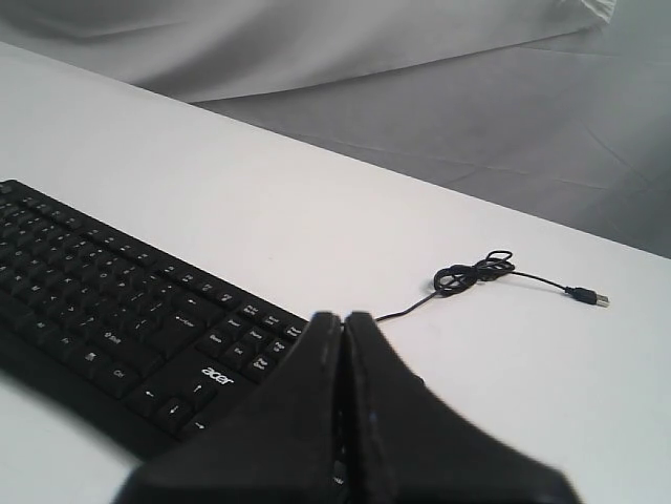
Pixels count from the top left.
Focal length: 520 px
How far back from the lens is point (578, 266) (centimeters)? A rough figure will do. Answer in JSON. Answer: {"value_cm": 56}
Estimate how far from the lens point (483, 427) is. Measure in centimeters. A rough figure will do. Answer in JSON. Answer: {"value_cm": 35}
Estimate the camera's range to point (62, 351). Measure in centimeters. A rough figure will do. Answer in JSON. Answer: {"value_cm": 33}
